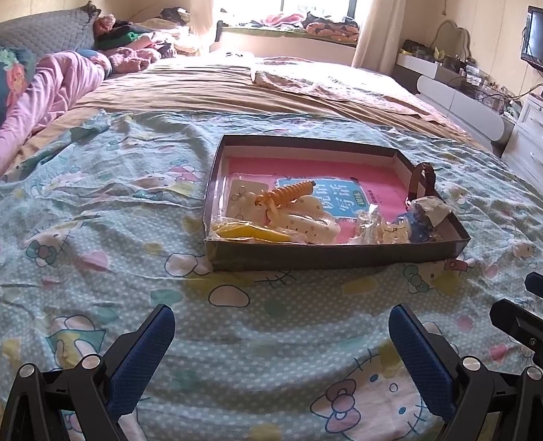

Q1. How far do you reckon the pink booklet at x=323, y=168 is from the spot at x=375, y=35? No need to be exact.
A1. About 2709 millimetres

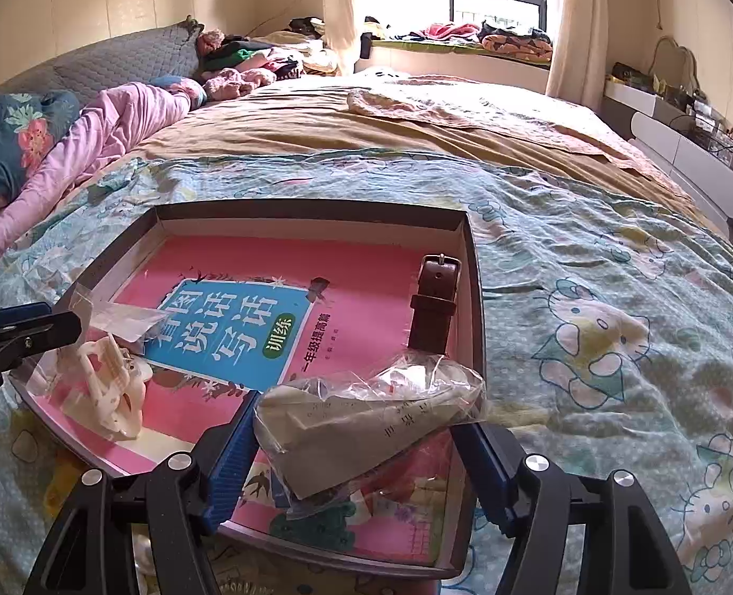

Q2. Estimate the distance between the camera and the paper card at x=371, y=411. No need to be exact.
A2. About 95 millimetres

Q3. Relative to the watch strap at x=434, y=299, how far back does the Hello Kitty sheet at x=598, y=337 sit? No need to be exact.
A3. About 47 millimetres

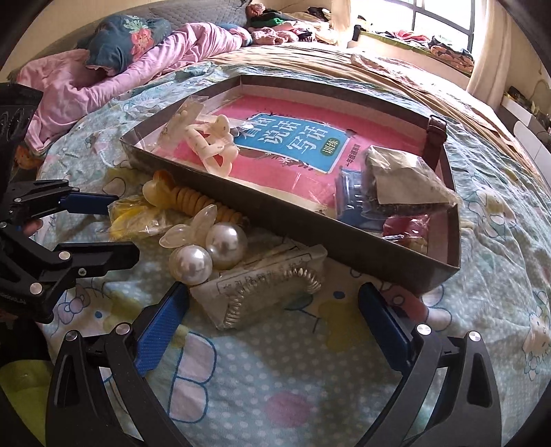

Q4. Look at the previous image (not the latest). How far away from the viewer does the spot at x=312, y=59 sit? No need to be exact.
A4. About 1760 millimetres

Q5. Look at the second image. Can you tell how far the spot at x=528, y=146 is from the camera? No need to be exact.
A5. About 482 millimetres

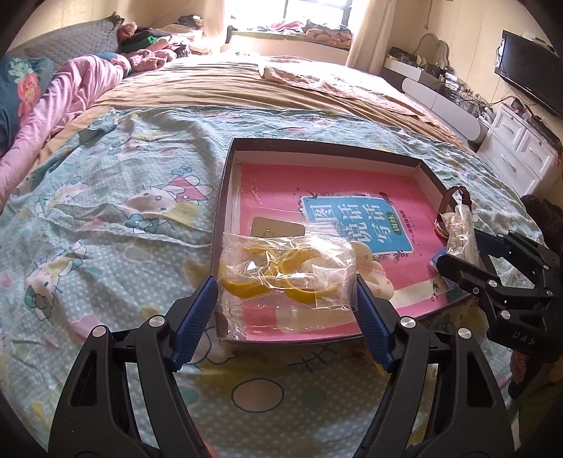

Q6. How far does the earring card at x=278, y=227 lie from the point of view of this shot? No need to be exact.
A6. About 160 millimetres

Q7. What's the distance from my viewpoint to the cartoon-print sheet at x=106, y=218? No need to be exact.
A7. About 186 millimetres

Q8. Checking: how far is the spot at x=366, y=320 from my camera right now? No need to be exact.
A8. About 86 millimetres

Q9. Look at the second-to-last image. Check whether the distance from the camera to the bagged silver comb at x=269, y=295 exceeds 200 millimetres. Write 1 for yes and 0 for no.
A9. 0

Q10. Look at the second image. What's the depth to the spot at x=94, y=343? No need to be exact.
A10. About 160 millimetres

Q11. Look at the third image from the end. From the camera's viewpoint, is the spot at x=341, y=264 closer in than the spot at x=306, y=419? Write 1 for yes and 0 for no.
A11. 0

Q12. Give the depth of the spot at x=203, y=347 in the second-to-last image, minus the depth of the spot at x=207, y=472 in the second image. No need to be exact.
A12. 24 millimetres

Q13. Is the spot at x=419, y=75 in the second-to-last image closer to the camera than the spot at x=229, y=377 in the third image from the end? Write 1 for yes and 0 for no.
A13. 0

